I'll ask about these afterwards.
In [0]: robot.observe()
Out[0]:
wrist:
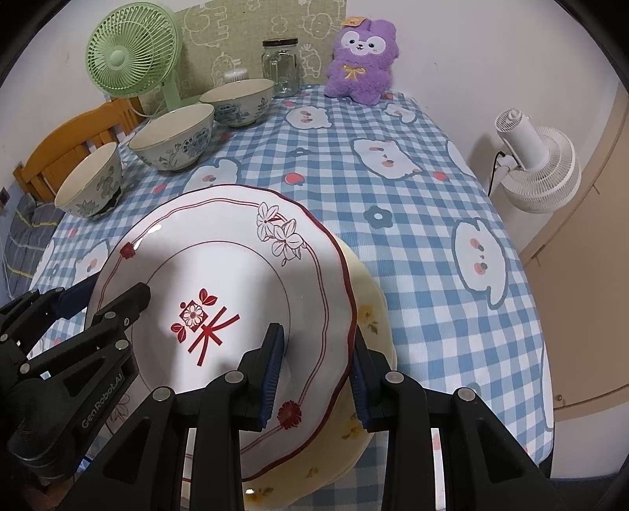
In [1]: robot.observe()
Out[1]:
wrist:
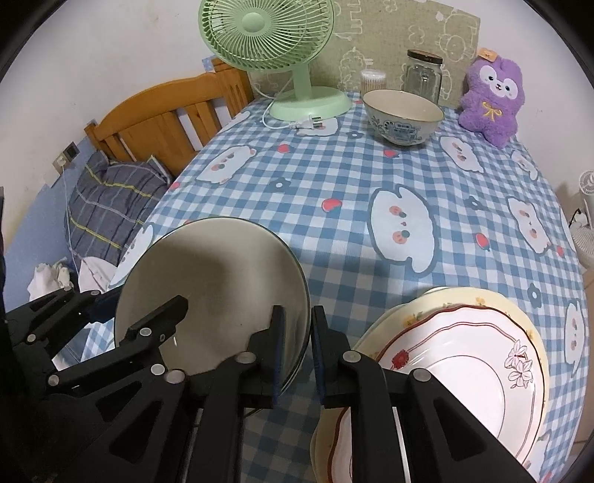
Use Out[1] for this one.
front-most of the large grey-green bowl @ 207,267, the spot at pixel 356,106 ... the large grey-green bowl @ 207,267
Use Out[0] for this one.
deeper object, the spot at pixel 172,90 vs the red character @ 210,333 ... the spot at pixel 172,90
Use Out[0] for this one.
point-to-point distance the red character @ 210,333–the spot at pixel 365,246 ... 144 millimeters
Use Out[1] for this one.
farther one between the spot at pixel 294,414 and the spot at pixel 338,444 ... the spot at pixel 294,414
